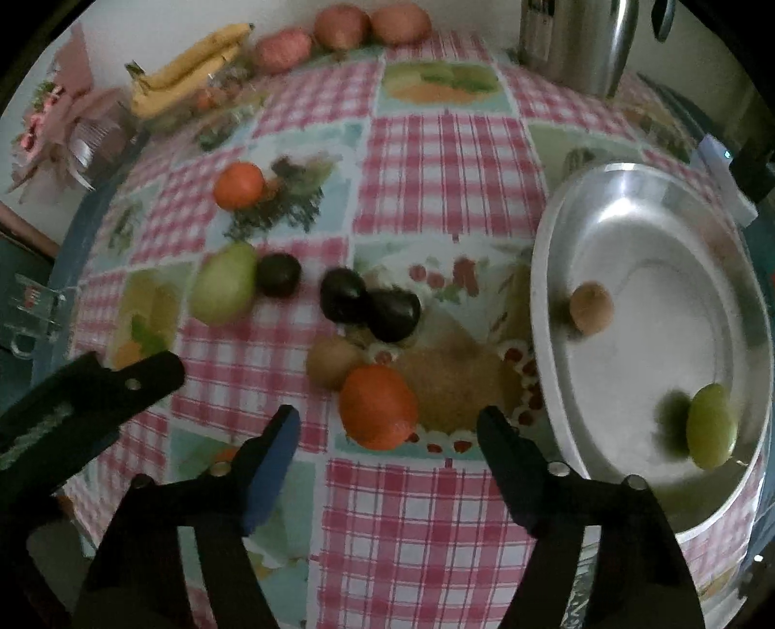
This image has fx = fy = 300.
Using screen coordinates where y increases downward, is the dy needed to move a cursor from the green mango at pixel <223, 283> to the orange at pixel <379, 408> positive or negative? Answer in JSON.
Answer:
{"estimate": "positive"}
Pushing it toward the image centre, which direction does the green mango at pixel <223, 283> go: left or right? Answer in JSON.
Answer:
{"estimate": "right"}
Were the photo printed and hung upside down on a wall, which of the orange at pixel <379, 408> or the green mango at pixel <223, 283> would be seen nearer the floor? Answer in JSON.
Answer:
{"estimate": "the green mango"}
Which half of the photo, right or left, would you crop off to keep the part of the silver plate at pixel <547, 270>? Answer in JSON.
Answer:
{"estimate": "left"}
